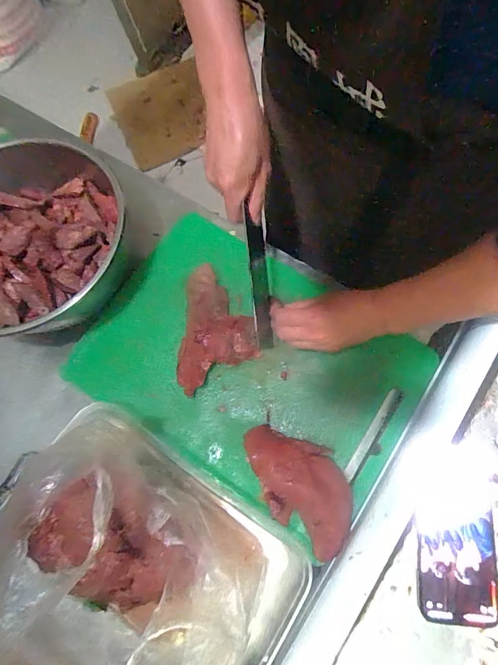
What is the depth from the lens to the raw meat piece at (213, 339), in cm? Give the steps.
Edge pixels: (194, 269), (193, 396)
True size across the view: about 18.3 cm
Size in pixels = sqrt((194 - 193)^2 + (396 - 269)^2) = 127 px
Focal length: about 370 px
Distance from the camera = focal length * true size / size in pixels = 370 * 18.3 / 127 = 53.3 cm
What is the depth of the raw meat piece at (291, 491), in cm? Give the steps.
Edge pixels: (262, 424), (335, 556)
True size across the view: about 19.0 cm
Size in pixels = sqrt((335 - 262)^2 + (556 - 424)^2) = 151 px
Distance from the camera = focal length * true size / size in pixels = 370 * 19.0 / 151 = 46.6 cm
